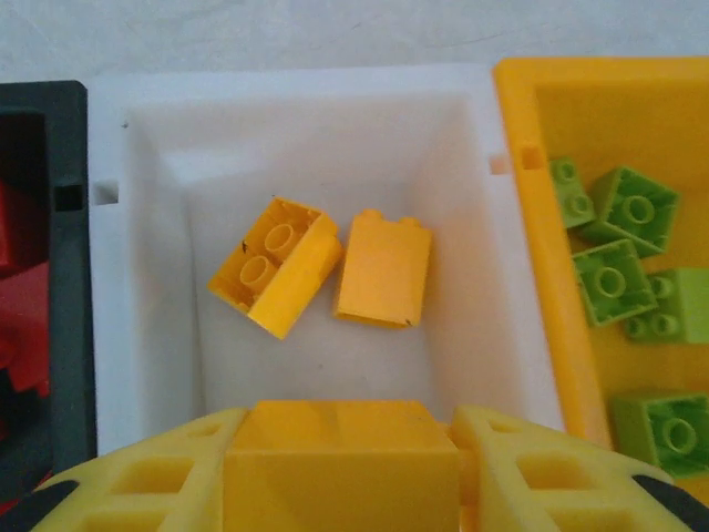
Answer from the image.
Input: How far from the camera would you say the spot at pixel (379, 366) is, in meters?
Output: Roughly 0.191 meters
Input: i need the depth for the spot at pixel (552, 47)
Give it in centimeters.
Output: Roughly 23.4 centimeters
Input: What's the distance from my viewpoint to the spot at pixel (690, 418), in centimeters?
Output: Roughly 18.1 centimeters
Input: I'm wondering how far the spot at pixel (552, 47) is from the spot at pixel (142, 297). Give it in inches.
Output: Roughly 9.5 inches
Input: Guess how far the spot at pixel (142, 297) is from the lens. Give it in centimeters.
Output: Roughly 11.4 centimeters
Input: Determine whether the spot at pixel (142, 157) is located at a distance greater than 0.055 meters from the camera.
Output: Yep
